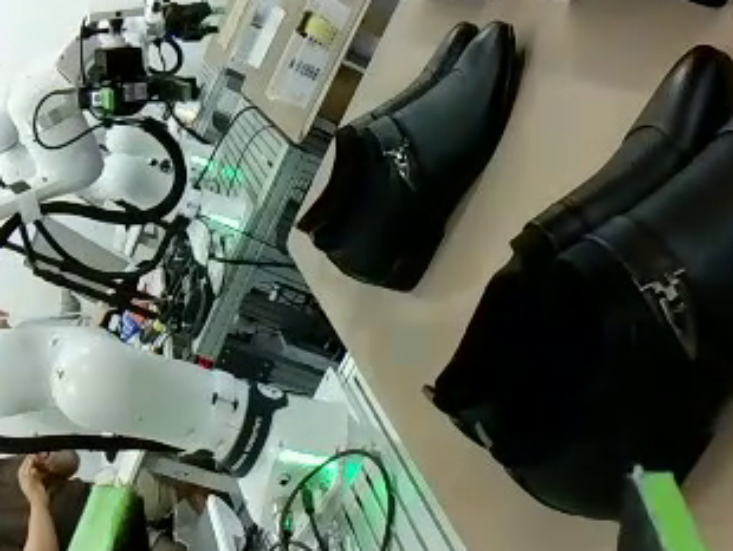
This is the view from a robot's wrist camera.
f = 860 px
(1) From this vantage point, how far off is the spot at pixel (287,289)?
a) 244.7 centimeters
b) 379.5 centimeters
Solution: a)
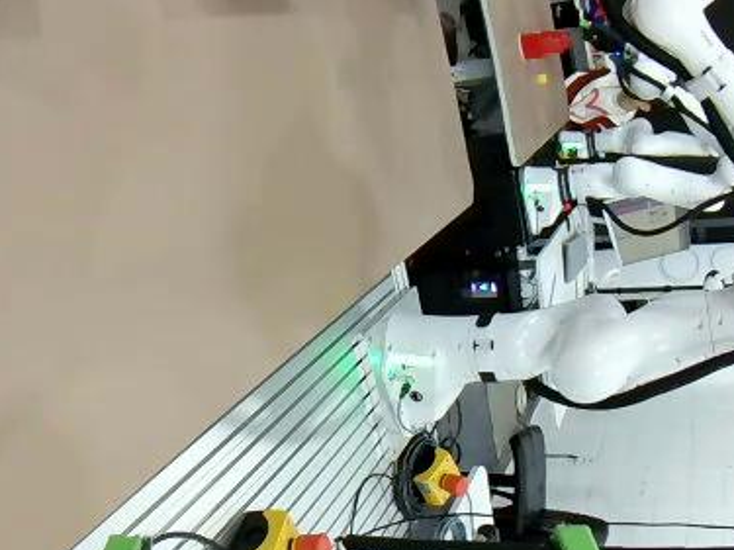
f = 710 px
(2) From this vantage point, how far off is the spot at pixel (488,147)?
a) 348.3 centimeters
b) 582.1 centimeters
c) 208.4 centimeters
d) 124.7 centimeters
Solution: c)
